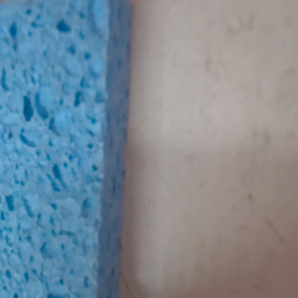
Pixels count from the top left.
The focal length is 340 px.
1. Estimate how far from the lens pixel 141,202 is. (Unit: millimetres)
Roughly 89mm.
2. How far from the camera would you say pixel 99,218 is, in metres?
Roughly 0.075m.
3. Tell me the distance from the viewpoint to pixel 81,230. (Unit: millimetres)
Roughly 76mm.
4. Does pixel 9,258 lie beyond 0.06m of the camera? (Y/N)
Y.
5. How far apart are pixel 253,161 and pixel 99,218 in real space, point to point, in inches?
Roughly 1.4in.
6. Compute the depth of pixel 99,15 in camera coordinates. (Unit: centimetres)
Roughly 7.5cm.
